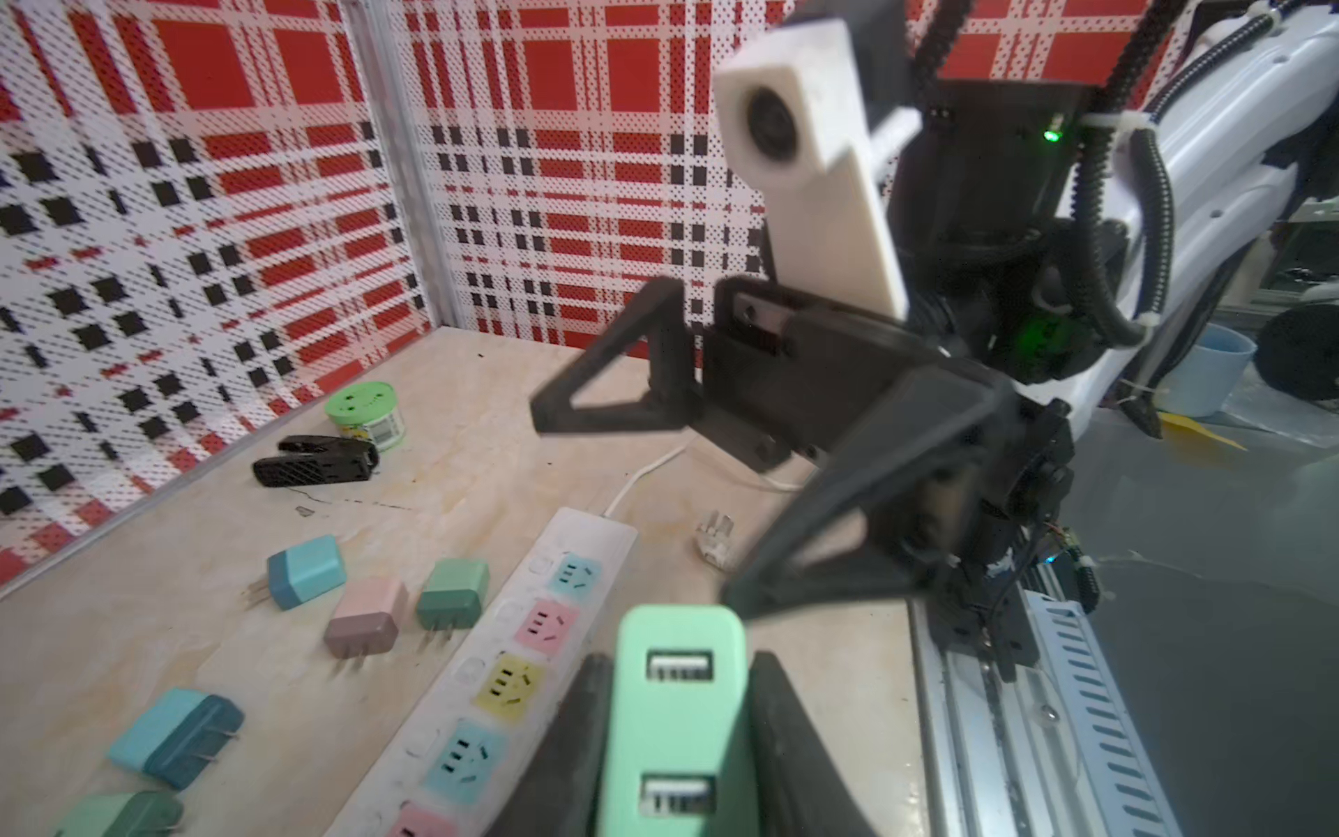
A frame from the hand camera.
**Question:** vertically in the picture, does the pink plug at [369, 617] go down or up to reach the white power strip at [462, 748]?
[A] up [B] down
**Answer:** [B] down

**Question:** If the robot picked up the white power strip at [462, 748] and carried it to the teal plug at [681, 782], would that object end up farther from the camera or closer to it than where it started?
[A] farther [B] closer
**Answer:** [B] closer

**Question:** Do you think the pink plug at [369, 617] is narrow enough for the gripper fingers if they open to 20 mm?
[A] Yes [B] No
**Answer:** [B] No

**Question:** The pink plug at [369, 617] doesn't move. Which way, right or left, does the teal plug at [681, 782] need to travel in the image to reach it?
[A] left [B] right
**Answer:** [A] left

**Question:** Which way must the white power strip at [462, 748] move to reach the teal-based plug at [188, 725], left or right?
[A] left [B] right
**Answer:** [A] left

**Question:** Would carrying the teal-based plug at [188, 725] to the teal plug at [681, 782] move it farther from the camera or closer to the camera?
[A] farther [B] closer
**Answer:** [B] closer

